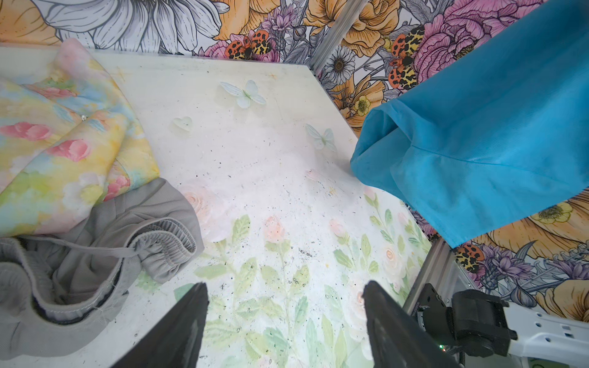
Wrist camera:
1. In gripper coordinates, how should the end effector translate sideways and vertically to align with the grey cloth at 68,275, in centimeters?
Left: 22.5 centimetres, down: 9.4 centimetres.
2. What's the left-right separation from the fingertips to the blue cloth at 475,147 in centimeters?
Right: 23.2 centimetres.
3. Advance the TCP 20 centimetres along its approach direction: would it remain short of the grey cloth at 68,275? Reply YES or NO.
NO.
